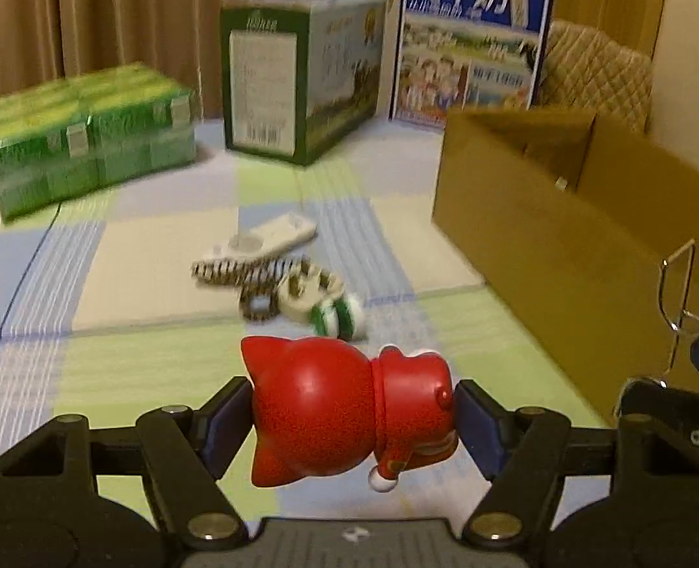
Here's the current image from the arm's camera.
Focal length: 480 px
Give the depth of the white remote at pixel 265,239 relative to the camera. Use m. Round it. Digits only.
0.44

Roughly how far is the spot at pixel 173,46 from the green-and-white roll at pixel 338,315 in the actual scene in m? Round it. Digits only.
1.33

closer to camera: the green carton at pixel 304,79 or the red cat figurine at pixel 349,420?
red cat figurine

Compute the depth of the green-and-white roll at pixel 338,315 in camera coordinates. Use m. Round it. Digits only.
0.35

In this image, is the green shrink-wrapped pack at pixel 90,144 over 0.68 meters away from the camera?
No

Find out if the white plug at pixel 307,290 is farther than 0.18 meters from the camera
Yes

